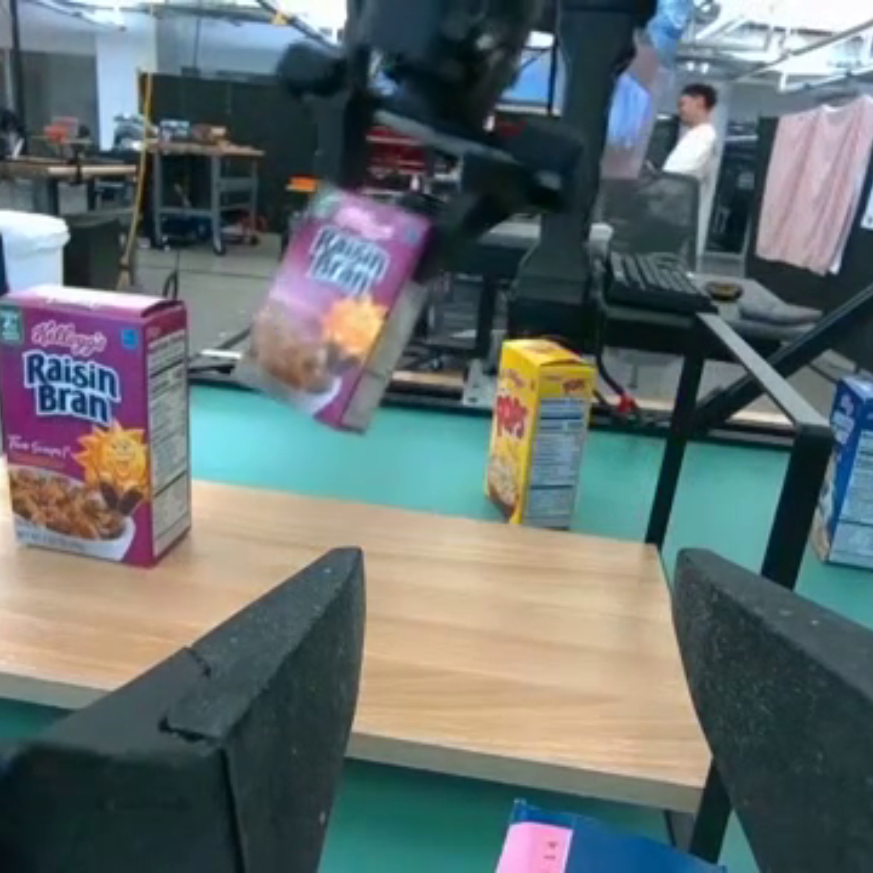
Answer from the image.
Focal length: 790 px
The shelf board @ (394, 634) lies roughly 9.4 inches from the fingertips.
